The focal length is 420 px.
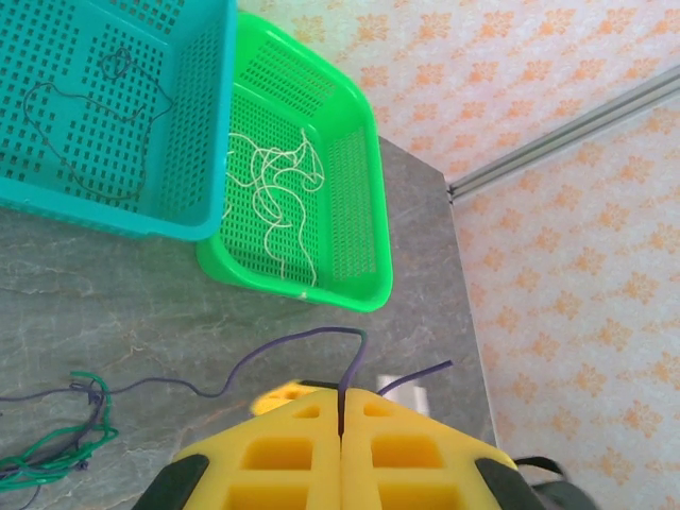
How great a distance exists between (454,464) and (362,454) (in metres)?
0.014

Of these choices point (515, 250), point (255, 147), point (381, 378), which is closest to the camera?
point (255, 147)

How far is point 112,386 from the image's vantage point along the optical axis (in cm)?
37.4

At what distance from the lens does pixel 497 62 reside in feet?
2.287

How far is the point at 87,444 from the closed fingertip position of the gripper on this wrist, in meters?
0.350

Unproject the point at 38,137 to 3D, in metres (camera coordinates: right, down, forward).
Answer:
(-0.283, -0.113, 0.396)

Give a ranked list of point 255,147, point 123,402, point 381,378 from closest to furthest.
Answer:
point 123,402, point 255,147, point 381,378

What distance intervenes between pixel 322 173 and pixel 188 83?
0.797ft

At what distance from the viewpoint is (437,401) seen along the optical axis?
688mm

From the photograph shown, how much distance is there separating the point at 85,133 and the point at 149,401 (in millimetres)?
278

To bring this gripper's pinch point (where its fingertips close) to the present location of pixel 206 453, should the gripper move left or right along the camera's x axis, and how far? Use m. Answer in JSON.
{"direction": "left", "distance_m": 0.021}

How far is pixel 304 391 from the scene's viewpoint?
1.028 ft

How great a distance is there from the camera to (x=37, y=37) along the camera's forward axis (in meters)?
0.427

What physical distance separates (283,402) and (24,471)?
8.04 inches

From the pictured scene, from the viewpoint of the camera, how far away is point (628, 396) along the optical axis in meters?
0.708

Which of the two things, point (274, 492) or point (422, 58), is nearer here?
point (274, 492)

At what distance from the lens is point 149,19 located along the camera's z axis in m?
0.512

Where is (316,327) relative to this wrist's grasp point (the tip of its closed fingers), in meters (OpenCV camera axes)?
(-0.026, 0.061, 0.467)

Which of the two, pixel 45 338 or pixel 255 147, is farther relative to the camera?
pixel 255 147

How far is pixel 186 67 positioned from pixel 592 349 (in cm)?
81.3

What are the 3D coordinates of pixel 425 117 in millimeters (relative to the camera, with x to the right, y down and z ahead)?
(177, -270, 812)

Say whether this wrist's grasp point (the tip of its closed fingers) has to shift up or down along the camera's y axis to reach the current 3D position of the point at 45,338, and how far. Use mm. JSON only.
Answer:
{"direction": "down", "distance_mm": 35}

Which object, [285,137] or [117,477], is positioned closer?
[117,477]

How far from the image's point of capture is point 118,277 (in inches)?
16.07

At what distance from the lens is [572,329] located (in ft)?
2.612

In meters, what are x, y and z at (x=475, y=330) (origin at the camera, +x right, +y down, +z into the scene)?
(0.287, 0.153, 0.852)

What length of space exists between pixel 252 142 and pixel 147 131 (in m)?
0.134
